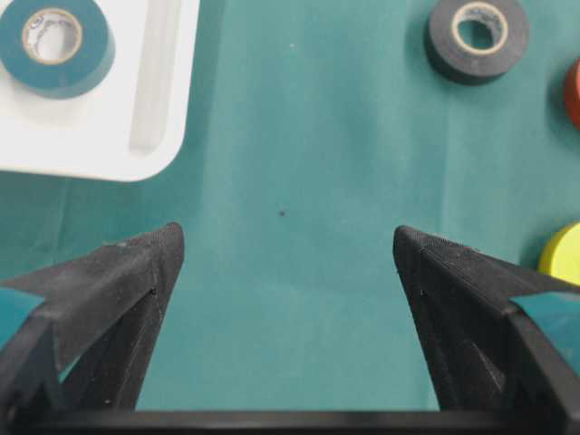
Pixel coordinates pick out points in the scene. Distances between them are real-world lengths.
the spot at pixel column 22, row 180 to the spot at pixel column 163, row 198 dist - 9 cm
depth reading for the spot at pixel column 508, row 111 - 39 cm
camera-to-spot at pixel column 432, row 277 distance - 13 cm
the spot at pixel column 353, row 206 depth - 38 cm
the spot at pixel column 400, row 118 z distance from camera - 39 cm
